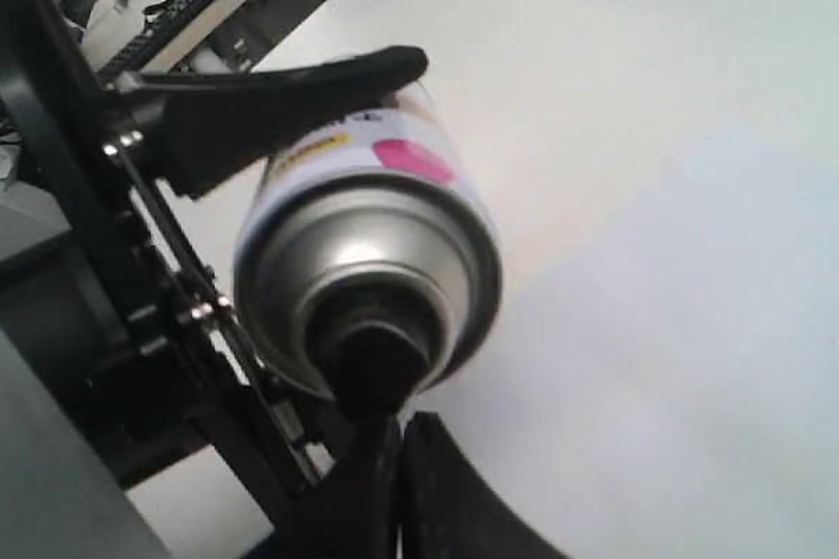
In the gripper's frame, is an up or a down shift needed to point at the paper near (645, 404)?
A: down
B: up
A: down
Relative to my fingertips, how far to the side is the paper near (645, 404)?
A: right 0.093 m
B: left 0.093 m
A: right 0.093 m
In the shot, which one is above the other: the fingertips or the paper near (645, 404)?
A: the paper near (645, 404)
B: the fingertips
A: the paper near (645, 404)
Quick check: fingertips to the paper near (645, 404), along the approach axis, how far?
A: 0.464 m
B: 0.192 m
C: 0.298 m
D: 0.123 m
D: 0.123 m
